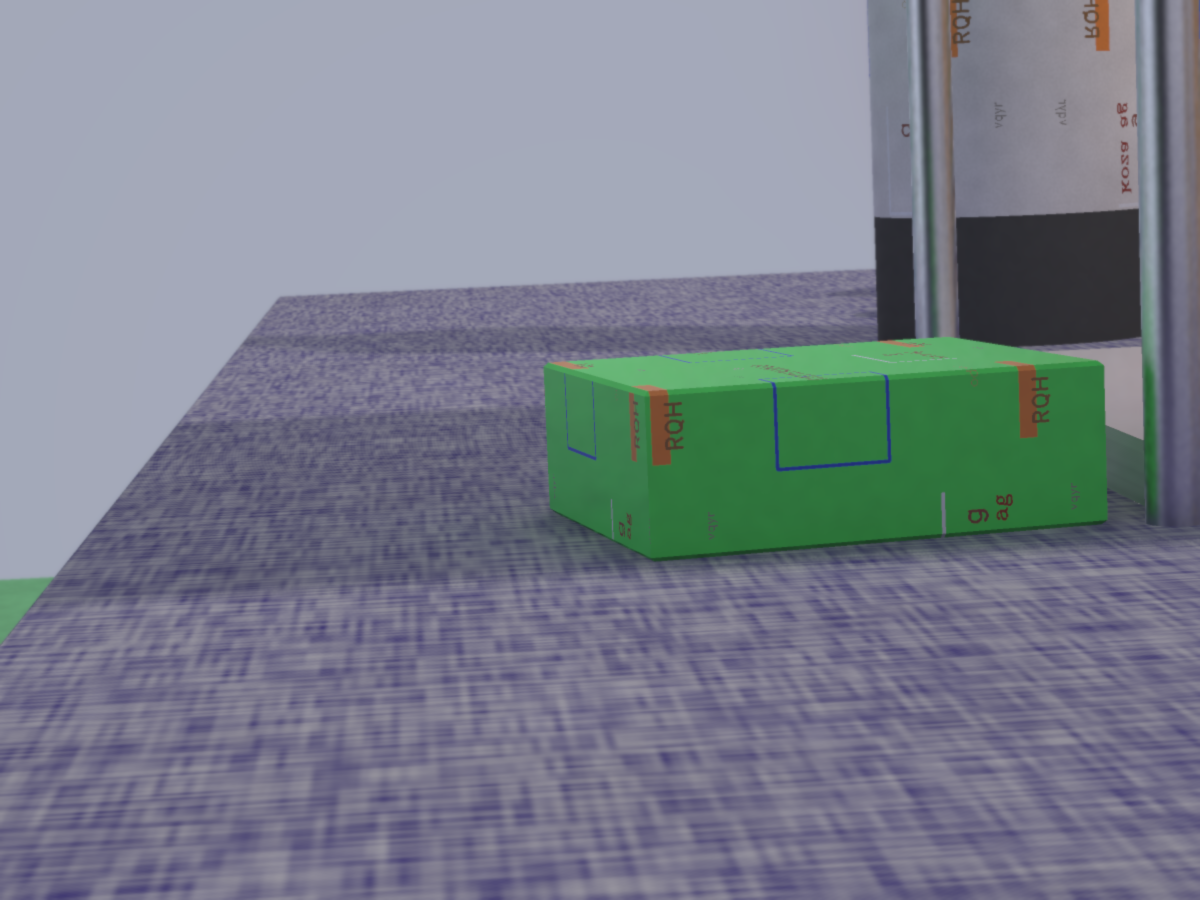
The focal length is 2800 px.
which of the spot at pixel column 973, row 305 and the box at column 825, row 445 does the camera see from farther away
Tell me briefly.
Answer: The farther one is the spot at pixel column 973, row 305.
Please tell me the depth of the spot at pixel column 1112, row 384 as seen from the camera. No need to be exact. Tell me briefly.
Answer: Estimated at 0.60 m.
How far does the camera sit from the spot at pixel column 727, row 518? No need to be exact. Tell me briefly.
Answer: It's 0.46 m away.
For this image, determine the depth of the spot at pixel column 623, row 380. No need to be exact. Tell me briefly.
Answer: It's about 0.48 m away.
